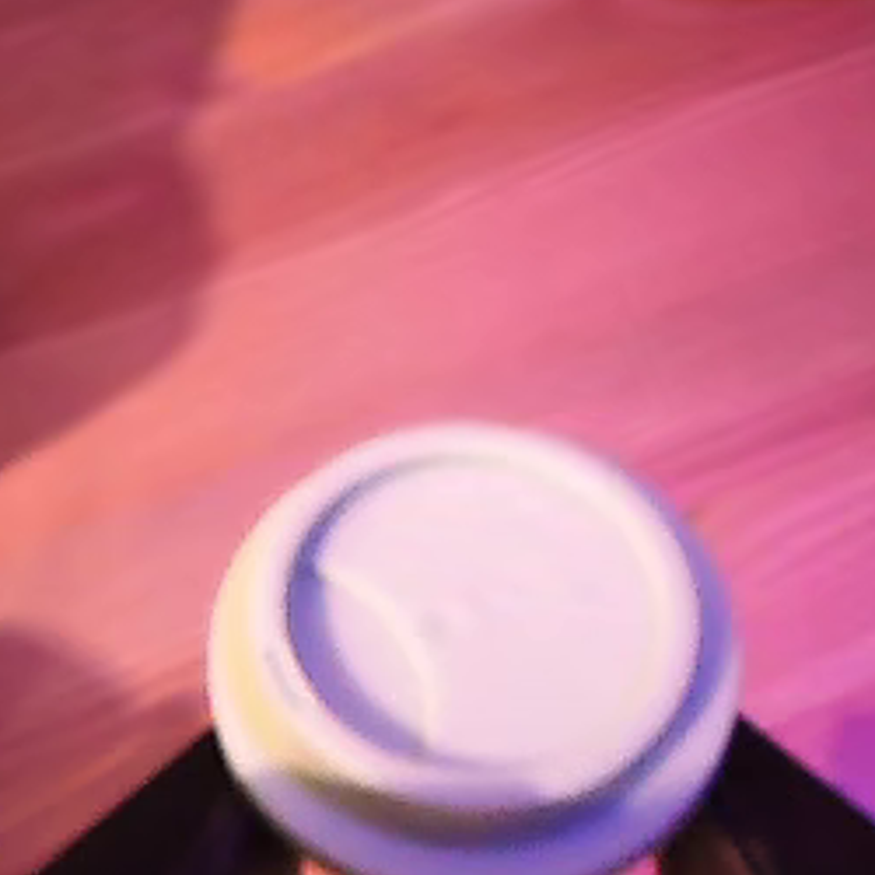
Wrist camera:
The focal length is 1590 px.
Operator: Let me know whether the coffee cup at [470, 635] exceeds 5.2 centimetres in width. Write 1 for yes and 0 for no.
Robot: 0
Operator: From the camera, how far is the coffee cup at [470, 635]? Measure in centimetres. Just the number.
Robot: 9.5
